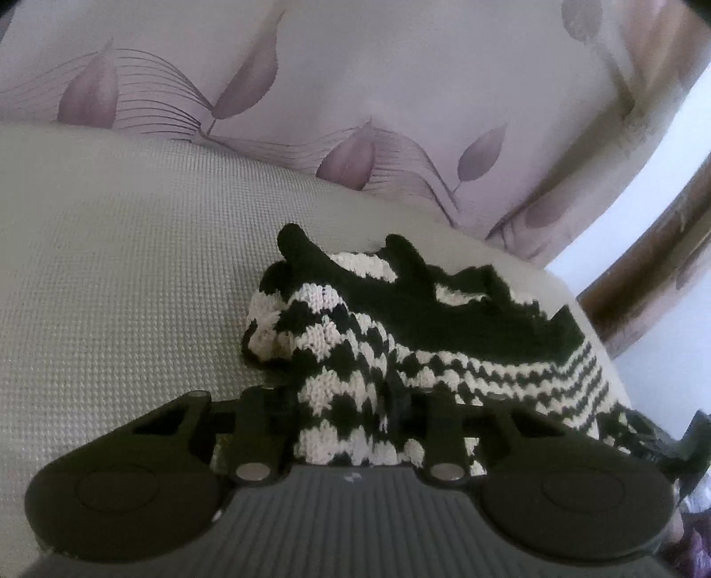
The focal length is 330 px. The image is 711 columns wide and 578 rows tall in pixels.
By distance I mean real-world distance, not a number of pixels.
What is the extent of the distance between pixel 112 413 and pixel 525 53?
0.422 m

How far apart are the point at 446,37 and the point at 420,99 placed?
0.070 metres

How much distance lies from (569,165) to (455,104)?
228 mm

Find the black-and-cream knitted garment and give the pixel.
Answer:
(399, 328)

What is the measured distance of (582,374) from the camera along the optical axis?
0.309m

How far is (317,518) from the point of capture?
0.160 ft

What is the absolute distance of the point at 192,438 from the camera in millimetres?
69

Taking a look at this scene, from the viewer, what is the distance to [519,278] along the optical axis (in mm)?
478

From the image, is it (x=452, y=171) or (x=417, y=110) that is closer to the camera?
(x=417, y=110)

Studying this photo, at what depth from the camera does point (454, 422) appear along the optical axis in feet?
0.259

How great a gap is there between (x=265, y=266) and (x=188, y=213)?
6.3 centimetres

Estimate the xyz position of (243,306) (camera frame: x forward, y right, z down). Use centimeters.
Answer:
(17.3, -6.0, 0.4)

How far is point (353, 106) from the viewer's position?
0.254m

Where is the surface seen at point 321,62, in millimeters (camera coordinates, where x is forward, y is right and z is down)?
(205, -26, -183)

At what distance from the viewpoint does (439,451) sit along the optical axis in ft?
0.220

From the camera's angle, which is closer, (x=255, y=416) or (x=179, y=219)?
(x=255, y=416)

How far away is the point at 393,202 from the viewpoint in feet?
1.180

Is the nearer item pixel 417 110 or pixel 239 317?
pixel 239 317
